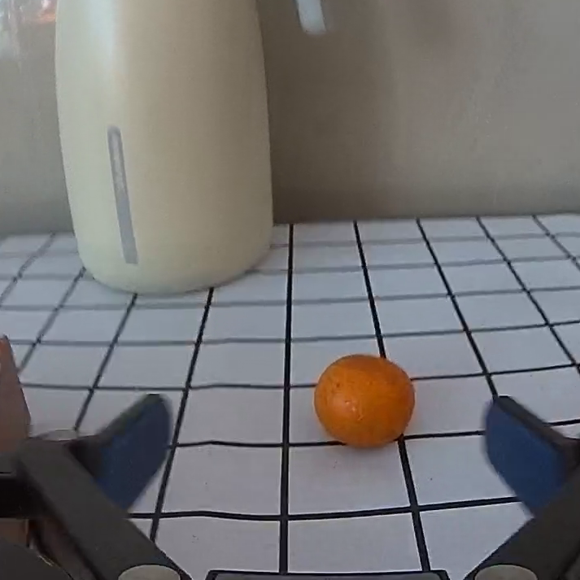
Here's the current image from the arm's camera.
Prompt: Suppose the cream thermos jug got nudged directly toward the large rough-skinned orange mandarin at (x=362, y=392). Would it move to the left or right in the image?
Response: Right

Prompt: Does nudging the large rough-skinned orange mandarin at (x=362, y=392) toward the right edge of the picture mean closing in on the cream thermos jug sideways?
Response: No

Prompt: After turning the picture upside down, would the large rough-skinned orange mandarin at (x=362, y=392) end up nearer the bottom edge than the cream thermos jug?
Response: No

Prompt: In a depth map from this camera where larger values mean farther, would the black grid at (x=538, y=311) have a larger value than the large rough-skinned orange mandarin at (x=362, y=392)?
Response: Yes

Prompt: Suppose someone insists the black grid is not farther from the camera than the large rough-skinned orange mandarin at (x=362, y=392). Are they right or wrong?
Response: Wrong

